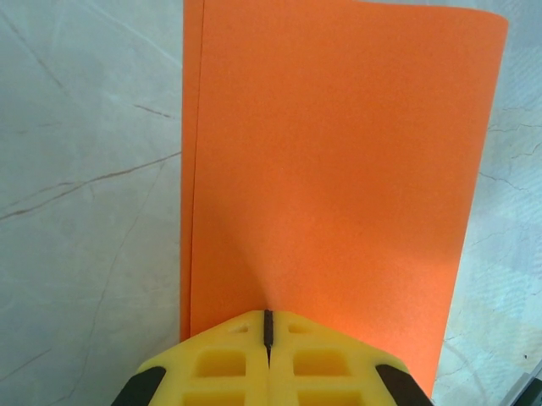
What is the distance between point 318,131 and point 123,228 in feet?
0.175

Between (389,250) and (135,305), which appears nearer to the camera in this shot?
(135,305)

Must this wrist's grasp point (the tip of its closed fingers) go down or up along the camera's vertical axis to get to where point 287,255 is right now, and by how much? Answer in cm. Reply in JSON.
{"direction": "up", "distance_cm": 2.1}

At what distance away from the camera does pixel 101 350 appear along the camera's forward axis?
0.068 metres

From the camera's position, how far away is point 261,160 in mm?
80

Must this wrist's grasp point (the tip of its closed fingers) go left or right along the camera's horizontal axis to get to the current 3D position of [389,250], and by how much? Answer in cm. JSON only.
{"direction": "right", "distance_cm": 4.4}

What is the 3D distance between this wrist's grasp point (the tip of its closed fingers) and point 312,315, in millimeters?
18

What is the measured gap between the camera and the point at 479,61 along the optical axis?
0.414 ft

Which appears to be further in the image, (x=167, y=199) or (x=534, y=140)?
(x=534, y=140)

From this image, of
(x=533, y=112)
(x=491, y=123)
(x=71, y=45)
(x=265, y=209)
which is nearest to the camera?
(x=71, y=45)

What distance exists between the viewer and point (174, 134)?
6.7cm

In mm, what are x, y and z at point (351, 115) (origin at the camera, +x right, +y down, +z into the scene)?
(24, -25, 93)

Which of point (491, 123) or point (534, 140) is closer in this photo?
point (491, 123)

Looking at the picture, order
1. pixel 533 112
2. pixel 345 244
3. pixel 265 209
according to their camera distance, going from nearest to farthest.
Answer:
pixel 265 209 → pixel 345 244 → pixel 533 112

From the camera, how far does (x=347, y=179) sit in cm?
9.8

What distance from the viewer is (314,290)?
10.1 centimetres

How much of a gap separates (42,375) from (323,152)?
0.261ft

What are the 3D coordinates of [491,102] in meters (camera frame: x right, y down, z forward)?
(0.097, -0.044, 0.141)

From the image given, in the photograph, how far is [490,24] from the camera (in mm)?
125

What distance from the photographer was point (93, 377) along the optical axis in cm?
6.9

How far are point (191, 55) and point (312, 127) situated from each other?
0.035 meters

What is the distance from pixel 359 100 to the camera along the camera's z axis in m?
0.094

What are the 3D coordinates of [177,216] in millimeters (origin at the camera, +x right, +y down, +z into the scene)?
(-19, 3, 71)

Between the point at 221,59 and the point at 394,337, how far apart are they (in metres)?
0.126

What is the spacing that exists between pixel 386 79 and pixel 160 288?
0.084m

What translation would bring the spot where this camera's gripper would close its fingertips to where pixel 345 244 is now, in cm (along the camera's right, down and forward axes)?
(2.4, -2.2, 1.2)

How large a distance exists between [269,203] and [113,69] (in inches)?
1.76
